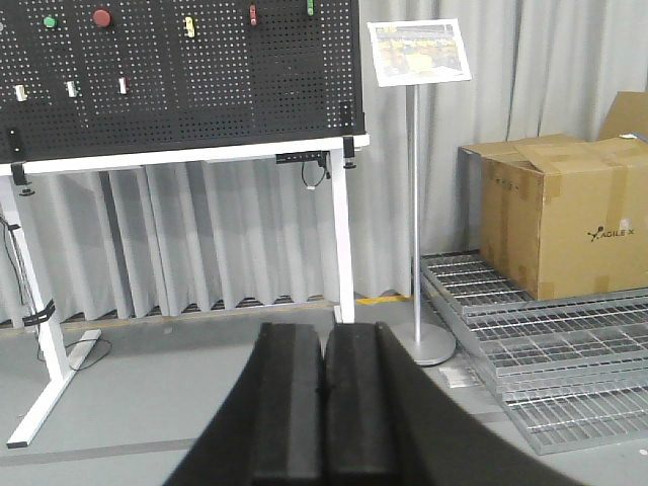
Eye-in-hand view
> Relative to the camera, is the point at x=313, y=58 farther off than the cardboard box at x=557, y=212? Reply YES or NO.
NO
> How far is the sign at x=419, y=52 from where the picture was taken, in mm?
roughly 1566mm
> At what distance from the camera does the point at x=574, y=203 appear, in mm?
roughly 1653mm
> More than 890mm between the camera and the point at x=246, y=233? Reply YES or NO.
YES
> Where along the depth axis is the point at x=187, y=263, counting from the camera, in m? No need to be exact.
roughly 2.22m
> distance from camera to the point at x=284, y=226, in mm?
roughly 2185mm
